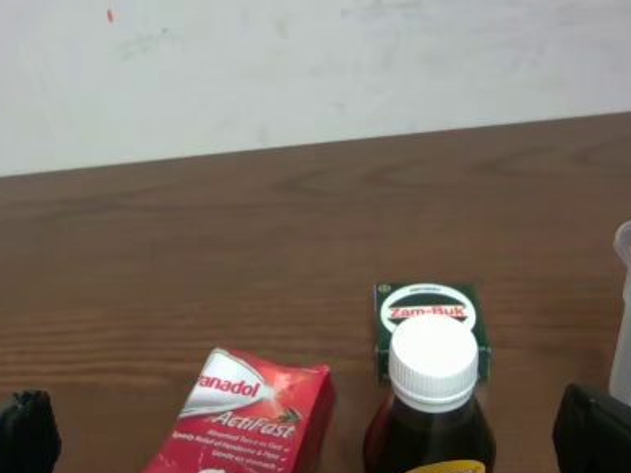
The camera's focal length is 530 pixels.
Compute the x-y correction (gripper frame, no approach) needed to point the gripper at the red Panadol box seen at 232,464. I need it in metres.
Left: 0.027 m and down: 0.127 m

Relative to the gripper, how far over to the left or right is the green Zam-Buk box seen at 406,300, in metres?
Right: 0.071 m

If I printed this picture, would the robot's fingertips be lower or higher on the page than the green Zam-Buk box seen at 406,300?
Lower

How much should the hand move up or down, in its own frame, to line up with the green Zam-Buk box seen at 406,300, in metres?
Down: 0.113 m

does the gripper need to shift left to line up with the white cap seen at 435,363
No

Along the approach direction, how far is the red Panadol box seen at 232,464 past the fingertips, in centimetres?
About 9.5 cm

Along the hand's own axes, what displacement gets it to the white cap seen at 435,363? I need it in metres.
Right: 0.048 m, down: 0.046 m and forward: 0.067 m

